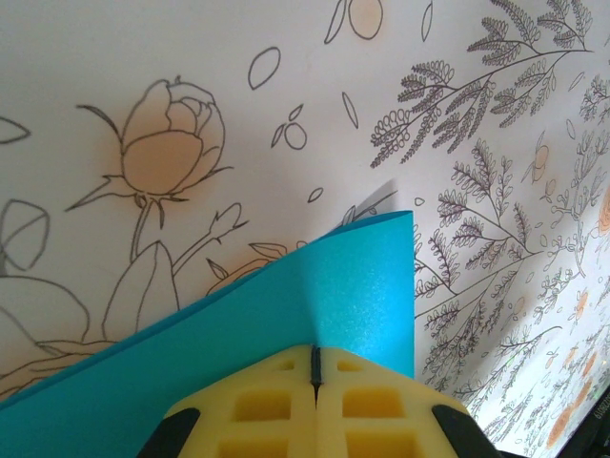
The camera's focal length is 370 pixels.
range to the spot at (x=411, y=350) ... 12 cm
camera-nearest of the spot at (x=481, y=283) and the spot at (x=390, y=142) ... The spot at (x=390, y=142)
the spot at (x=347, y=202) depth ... 9 cm
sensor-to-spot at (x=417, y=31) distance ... 8 cm
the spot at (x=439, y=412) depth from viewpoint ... 6 cm
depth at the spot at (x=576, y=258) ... 19 cm
